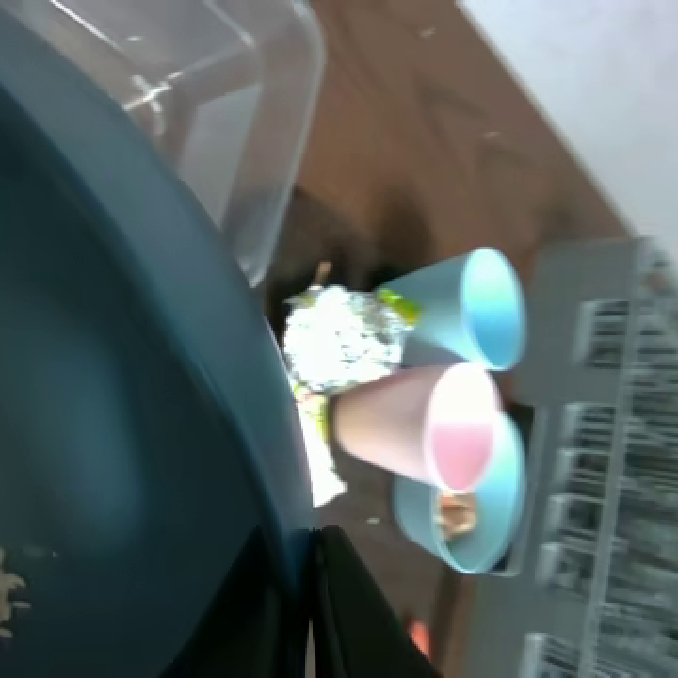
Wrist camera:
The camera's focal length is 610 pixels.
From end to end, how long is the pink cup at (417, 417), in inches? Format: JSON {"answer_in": 4.0}
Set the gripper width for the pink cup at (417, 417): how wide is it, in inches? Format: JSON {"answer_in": 2.6}
